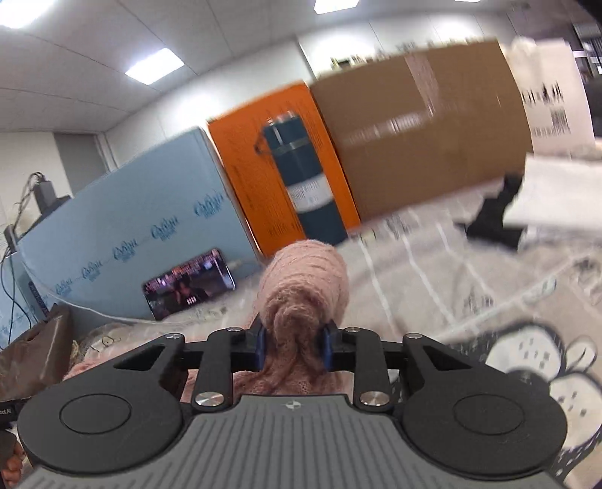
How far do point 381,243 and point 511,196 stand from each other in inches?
7.91

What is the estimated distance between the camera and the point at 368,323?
227mm

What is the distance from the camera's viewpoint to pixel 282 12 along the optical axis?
95.20 inches

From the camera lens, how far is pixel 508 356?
0.419ft

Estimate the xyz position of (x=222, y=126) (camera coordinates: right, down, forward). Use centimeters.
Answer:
(-12.7, -22.1, 46.1)

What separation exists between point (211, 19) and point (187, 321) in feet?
10.022

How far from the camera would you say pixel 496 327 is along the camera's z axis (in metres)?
0.155

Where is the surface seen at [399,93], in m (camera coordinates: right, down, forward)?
(0.184, -0.269, 0.407)

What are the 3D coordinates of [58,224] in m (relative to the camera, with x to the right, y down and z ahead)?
(-0.436, -0.047, 0.387)

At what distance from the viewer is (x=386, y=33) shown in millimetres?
3140

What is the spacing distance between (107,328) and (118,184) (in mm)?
268

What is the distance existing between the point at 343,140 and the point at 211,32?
3083 mm

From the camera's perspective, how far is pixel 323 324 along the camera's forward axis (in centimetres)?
11.4

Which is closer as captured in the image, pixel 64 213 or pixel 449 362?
pixel 449 362

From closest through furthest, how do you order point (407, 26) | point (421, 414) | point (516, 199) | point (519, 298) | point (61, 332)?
point (421, 414)
point (519, 298)
point (516, 199)
point (61, 332)
point (407, 26)

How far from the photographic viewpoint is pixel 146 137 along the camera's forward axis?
355.6cm

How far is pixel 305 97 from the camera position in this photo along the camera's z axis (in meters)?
0.431

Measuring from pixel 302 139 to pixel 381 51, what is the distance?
13.763 feet

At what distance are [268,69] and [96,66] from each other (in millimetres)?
2380

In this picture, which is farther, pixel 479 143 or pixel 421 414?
pixel 479 143

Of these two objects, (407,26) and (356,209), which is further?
(407,26)

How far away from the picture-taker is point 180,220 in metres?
0.441

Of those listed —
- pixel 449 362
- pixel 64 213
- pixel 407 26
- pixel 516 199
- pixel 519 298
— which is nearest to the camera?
pixel 449 362
